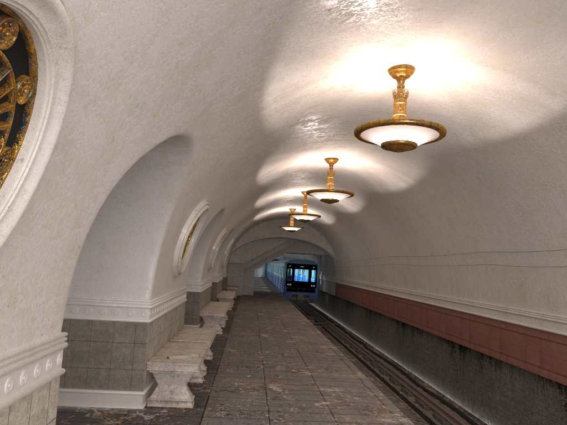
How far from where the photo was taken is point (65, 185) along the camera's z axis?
2.60m

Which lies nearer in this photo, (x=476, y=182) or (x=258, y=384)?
(x=258, y=384)

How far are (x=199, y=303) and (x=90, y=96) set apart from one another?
971 cm

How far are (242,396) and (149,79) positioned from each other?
15.5 feet

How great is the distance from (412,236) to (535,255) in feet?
16.4

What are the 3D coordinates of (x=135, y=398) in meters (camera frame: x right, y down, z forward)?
(-1.70, 2.13, 5.64)

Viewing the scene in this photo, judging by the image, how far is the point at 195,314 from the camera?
38.2ft

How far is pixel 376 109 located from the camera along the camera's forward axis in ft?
23.1

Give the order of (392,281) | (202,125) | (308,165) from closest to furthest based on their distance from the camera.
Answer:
(202,125) < (308,165) < (392,281)

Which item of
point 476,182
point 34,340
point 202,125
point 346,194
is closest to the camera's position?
point 34,340

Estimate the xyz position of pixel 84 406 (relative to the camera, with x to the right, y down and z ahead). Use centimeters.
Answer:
(-226, 220, 557)

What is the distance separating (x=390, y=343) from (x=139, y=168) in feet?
40.2

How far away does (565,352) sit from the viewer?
22.4ft

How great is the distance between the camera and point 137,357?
5690mm

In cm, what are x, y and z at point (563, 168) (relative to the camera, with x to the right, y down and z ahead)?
(340, -53, 595)

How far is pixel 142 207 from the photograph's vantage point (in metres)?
5.61

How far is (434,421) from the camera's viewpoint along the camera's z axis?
9.25m

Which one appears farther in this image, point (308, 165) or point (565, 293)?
point (308, 165)

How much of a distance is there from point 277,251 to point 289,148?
18.5 metres

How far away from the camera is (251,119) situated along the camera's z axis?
228 inches

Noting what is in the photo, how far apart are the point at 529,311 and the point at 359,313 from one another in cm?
1259

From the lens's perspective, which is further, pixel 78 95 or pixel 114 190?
pixel 114 190

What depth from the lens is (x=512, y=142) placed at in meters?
6.36
